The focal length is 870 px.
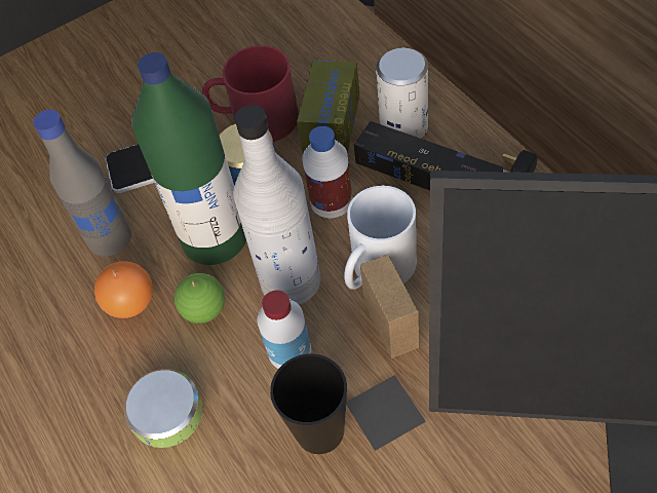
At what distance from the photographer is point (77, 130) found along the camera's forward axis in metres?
1.26

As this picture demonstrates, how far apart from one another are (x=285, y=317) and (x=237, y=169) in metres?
0.22

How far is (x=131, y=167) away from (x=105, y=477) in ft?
1.43

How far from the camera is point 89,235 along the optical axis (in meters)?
1.09

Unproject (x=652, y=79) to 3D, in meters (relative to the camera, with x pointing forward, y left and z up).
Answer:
(1.213, -0.449, 0.232)

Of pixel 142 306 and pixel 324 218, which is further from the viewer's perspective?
pixel 324 218

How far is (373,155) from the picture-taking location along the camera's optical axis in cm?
114.3

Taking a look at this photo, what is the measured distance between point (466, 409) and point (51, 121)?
54.1cm

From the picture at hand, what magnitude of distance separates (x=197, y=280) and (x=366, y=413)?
0.25 meters

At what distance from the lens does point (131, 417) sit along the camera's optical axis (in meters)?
0.96

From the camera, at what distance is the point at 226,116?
4.098 feet

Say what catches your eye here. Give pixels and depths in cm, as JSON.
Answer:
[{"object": "cup", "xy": [311, 401], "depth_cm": 96.5}, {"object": "mug", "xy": [259, 77], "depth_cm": 123.0}, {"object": "charger", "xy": [522, 161], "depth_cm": 111.3}, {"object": "tile", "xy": [385, 412], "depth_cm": 97.2}]

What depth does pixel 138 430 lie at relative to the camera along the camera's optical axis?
0.95 metres

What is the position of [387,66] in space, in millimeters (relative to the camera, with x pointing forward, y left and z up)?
(1104, -75, 229)

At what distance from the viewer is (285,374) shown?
0.90 metres

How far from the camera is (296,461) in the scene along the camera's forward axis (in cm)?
95.2

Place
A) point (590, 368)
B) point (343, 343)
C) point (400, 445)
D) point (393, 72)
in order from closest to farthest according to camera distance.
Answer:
point (590, 368)
point (400, 445)
point (343, 343)
point (393, 72)

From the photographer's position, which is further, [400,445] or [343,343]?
[343,343]
